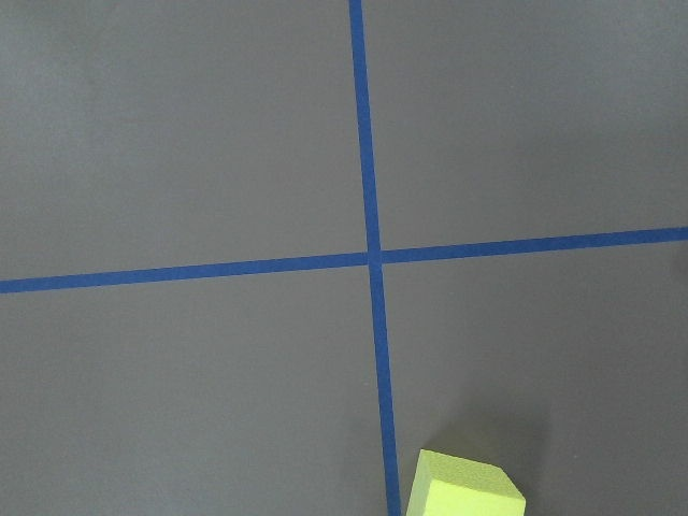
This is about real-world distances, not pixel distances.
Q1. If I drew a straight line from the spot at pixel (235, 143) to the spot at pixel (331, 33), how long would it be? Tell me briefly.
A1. Straight line: 11.9 cm.

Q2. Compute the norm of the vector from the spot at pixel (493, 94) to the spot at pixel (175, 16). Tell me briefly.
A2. Just about 26.9 cm.

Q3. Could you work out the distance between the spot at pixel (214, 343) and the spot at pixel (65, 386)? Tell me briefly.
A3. Approximately 12.6 cm.

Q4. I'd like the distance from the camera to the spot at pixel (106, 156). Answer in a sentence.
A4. I'd say 41.0 cm.

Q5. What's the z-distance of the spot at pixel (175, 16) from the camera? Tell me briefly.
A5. Around 41.4 cm.

